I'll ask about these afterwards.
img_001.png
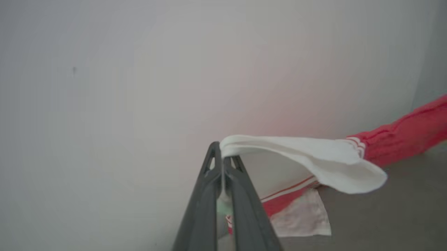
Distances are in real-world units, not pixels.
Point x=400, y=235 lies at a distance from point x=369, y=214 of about 0.05m.
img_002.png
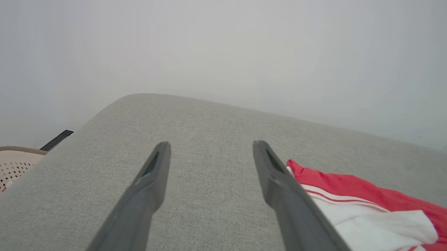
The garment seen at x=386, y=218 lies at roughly 0.27m from the camera.
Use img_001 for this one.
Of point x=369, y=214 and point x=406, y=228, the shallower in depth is point x=406, y=228.
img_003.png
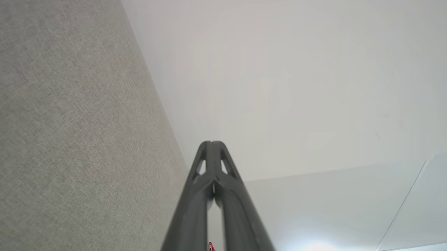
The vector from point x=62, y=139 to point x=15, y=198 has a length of 0.06m.
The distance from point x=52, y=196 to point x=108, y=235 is 0.08m.
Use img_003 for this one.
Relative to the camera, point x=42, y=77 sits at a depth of 0.17m.
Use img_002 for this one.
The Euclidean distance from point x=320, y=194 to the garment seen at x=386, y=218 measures 0.08m.
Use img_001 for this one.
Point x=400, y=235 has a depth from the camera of 0.23m.
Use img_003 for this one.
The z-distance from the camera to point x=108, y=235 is 0.21m.
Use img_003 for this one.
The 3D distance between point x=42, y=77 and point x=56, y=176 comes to 0.09m.
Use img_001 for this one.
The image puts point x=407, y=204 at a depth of 0.26m.
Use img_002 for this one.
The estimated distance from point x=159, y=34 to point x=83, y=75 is 0.33m.
